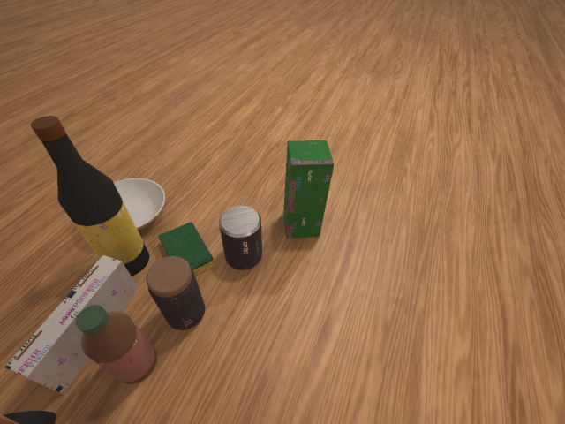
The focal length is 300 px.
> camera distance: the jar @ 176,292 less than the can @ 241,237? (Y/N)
Y
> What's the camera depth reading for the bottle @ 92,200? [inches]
16.9 in
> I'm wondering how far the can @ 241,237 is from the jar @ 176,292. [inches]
5.4 in
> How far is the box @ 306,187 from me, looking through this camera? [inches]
21.0 in
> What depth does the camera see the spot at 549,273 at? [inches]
23.6 in
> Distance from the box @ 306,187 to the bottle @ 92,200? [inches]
13.1 in
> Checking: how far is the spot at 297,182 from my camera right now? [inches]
20.6 in
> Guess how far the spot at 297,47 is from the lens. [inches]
55.0 in
